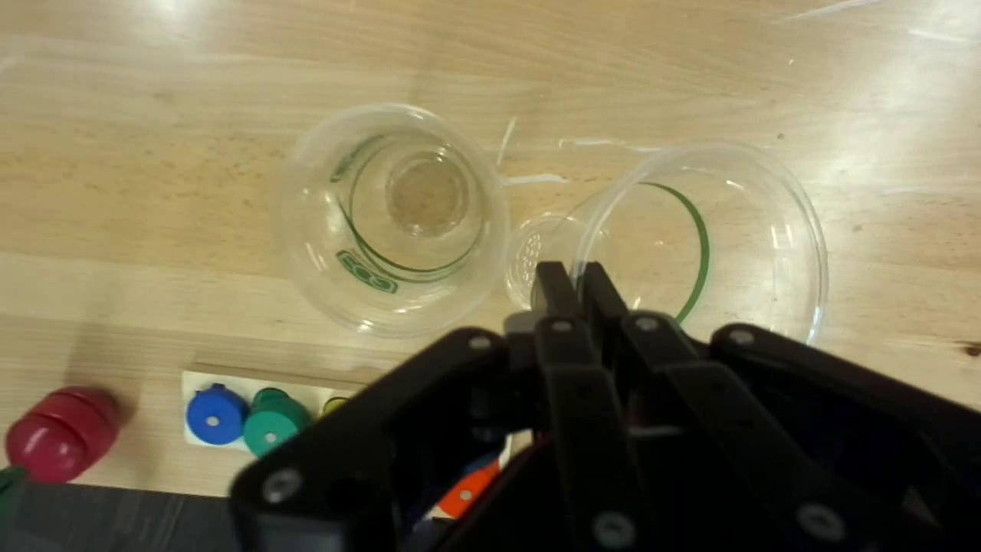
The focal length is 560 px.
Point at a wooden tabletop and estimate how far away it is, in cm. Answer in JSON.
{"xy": [651, 61], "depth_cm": 30.9}
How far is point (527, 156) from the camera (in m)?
0.324
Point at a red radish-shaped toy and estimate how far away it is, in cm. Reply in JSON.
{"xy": [70, 432], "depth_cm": 34.0}
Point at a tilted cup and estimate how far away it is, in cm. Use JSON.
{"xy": [683, 237], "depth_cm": 34.4}
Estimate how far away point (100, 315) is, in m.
0.367
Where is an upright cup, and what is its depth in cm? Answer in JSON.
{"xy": [394, 222], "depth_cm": 33.6}
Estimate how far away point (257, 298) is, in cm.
35.4
